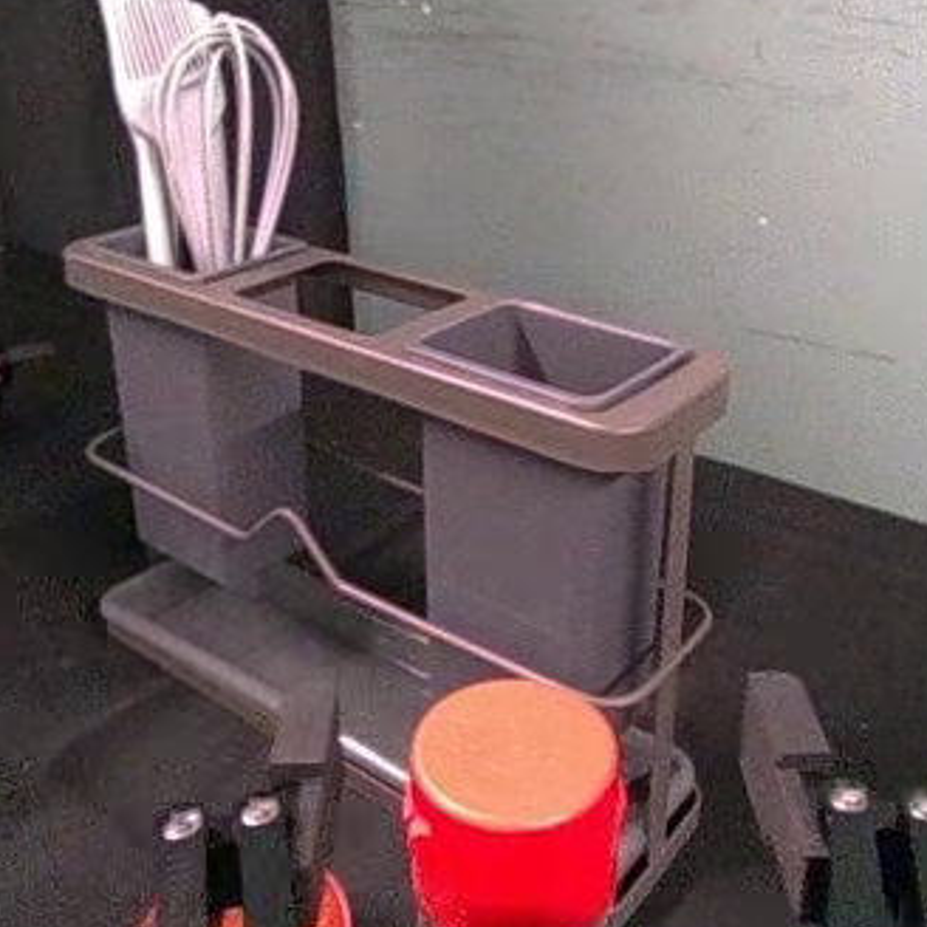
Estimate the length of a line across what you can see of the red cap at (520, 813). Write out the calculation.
Real span ≈ 2.8 cm
Opposite edges: (408, 813), (623, 813)
Span in the image = 623 - 408 = 215 px
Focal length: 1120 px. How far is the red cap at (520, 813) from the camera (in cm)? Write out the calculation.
Depth = focal length × real span / span in the image = 1120 × 2.8 / 215 = 14.6 cm
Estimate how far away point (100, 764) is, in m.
0.383
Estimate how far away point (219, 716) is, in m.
0.403
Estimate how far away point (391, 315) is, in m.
1.117
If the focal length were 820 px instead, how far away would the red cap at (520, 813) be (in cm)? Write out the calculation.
Depth = focal length × real span / span in the image = 820 × 2.8 / 215 = 10.7 cm
